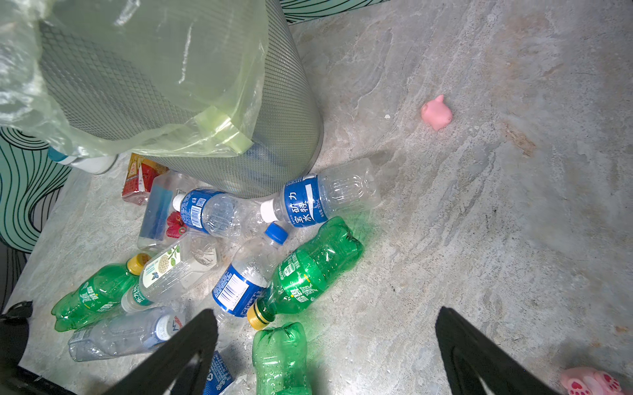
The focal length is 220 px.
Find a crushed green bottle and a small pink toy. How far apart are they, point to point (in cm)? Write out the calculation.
Crushed green bottle: at (280, 344), depth ≈ 24.9 cm
Small pink toy: at (436, 113), depth ≈ 30.3 cm
Difference across the image ≈ 32.9 cm
Depth difference = 30.3 − 24.9 = 5.4 cm
Total distance = √(difference across the image² + depth difference²) = √(32.9² + 5.4²) = 33.3 cm
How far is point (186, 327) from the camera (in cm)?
7.9
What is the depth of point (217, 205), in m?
0.322
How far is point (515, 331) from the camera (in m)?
0.228
